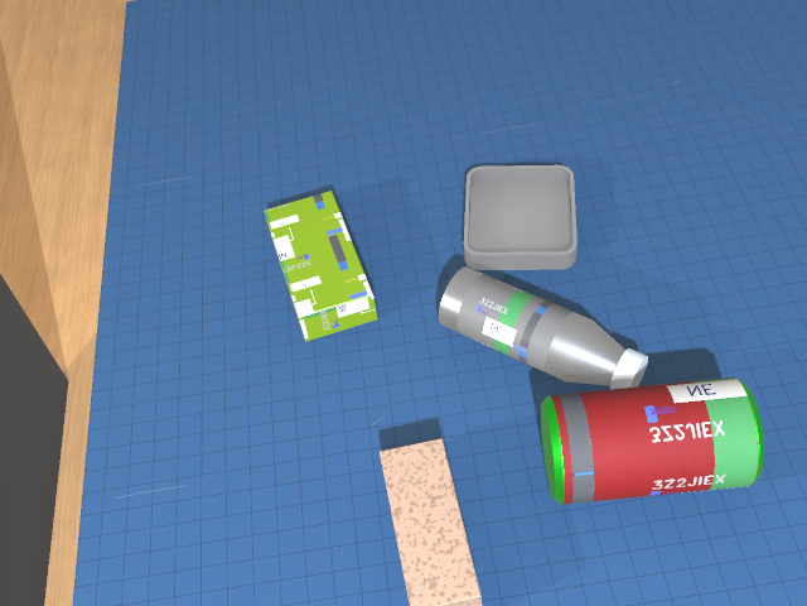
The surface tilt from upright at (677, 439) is 58 deg.
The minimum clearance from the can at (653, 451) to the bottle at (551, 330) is 0.9 centimetres.
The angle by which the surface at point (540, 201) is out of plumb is 90 deg.
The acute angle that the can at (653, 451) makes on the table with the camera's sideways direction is 4 deg.
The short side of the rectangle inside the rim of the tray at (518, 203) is 7.8 centimetres.
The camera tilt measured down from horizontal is 51 deg.
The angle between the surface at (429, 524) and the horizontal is 0 deg.
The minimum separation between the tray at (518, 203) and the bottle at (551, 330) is 2.5 centimetres.
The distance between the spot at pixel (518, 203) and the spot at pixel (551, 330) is 16.1 centimetres.
